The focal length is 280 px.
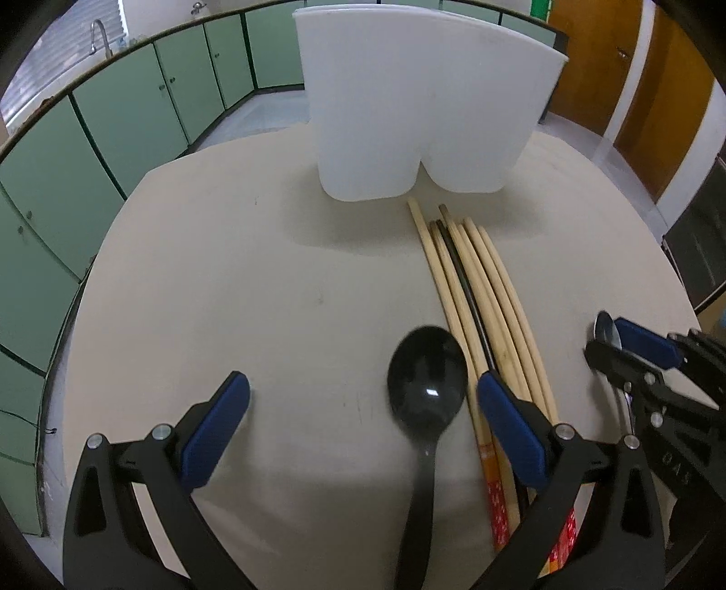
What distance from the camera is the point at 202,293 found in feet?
0.46

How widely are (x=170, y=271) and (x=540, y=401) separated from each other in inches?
8.75

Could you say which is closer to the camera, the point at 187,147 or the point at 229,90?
the point at 187,147

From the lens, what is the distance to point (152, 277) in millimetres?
148

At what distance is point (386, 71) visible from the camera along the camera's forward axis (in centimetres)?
8.5

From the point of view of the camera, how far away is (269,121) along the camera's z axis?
3.905 ft

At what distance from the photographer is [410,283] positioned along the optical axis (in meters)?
0.14

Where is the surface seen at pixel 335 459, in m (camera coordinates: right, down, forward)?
(-0.012, 0.066, 0.102)

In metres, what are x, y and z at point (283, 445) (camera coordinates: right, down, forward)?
(-0.034, 0.062, 0.104)

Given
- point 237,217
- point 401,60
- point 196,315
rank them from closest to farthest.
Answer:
point 401,60 → point 196,315 → point 237,217

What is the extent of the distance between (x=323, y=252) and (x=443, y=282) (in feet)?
0.22

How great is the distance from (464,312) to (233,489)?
0.14 m

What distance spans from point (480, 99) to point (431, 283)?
0.10 m

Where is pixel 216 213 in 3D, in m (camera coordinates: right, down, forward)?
(-0.105, -0.060, 0.172)

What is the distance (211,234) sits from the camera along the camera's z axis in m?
0.16

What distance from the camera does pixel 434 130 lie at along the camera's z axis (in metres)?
0.12

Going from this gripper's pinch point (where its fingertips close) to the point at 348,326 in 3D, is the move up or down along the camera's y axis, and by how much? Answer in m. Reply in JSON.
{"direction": "up", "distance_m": 0.022}

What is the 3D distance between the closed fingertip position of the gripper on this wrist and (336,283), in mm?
46

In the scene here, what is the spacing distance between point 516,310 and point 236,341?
0.466 feet

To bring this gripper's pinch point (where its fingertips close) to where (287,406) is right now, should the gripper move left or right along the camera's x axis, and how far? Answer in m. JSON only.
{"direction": "left", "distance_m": 0.033}

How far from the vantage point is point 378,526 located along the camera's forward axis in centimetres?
8.6

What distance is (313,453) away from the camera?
4.05 inches

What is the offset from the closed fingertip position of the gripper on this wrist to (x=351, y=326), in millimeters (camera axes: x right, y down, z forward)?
(-6, -22, 0)

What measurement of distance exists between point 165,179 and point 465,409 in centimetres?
30.6

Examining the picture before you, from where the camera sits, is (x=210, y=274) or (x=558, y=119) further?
(x=558, y=119)

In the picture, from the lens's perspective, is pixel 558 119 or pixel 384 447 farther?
pixel 558 119

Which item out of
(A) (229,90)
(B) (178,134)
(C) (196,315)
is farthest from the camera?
(A) (229,90)
